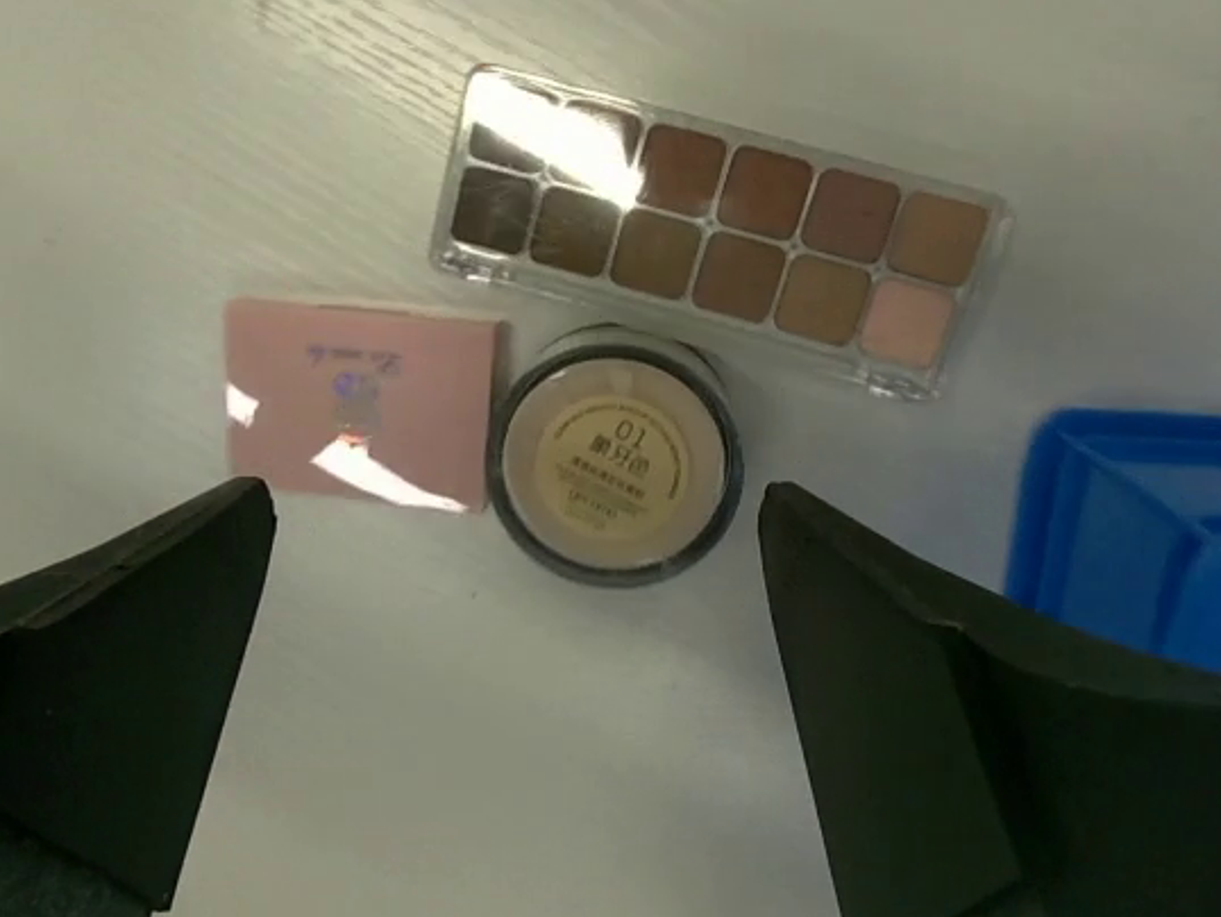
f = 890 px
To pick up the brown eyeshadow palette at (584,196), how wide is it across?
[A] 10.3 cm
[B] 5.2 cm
B

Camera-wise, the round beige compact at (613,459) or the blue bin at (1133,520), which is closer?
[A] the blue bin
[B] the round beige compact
A

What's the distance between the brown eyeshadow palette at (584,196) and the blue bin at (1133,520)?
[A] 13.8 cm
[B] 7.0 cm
A

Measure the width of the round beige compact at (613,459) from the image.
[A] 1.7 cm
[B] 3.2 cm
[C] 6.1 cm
C

